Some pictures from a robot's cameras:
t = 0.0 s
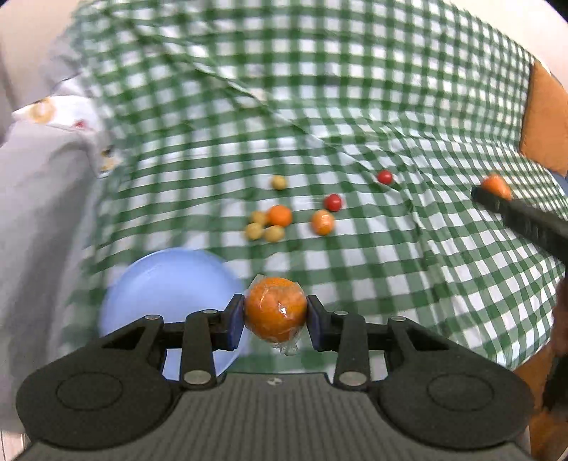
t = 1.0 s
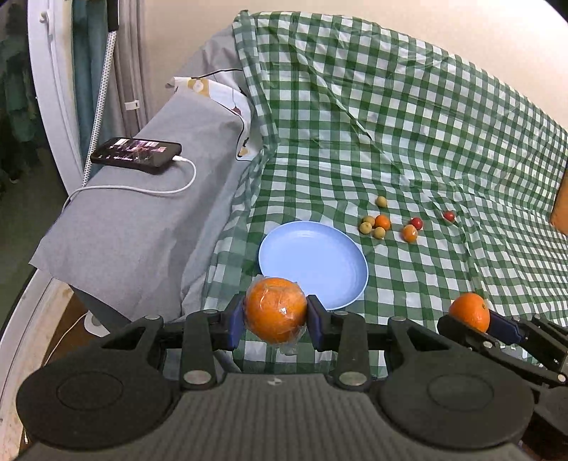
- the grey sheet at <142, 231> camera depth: 30.6 cm
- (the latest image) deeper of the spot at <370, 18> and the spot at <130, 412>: The spot at <370, 18>
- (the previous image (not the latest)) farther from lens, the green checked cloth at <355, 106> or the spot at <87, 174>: The green checked cloth at <355, 106>
